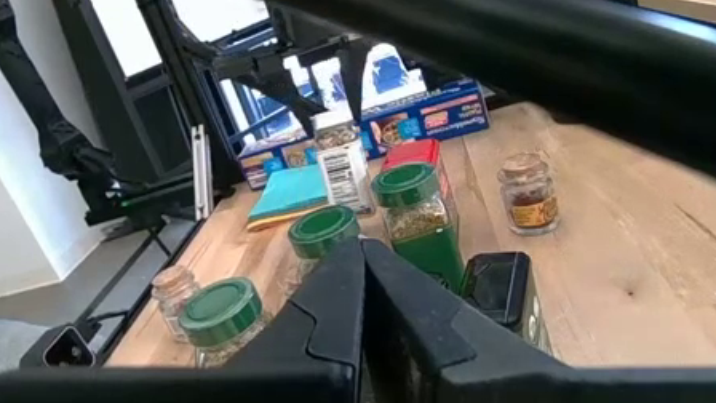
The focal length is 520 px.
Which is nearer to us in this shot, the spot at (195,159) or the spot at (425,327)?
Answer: the spot at (425,327)
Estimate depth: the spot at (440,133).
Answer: 69.0 cm
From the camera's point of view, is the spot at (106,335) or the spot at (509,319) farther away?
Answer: the spot at (106,335)
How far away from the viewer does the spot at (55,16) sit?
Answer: 260.5 cm
